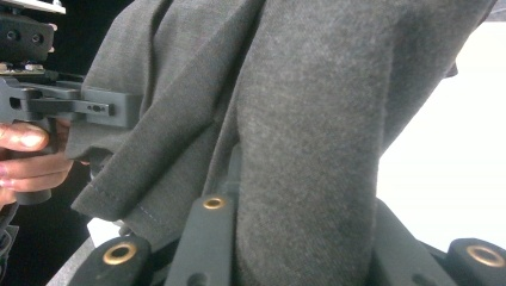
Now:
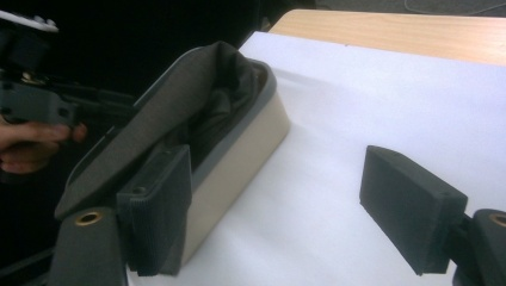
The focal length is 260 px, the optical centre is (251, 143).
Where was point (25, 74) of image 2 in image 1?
moved
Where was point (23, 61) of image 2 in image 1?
moved
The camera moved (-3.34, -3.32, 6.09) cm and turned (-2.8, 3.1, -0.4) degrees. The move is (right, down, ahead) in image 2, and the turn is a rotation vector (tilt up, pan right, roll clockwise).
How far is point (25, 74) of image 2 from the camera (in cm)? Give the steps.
In image 1: it moved, so can't triangulate
Estimated depth ≈ 24.1 cm
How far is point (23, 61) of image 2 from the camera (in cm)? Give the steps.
In image 1: it moved, so can't triangulate
Estimated depth ≈ 23.2 cm
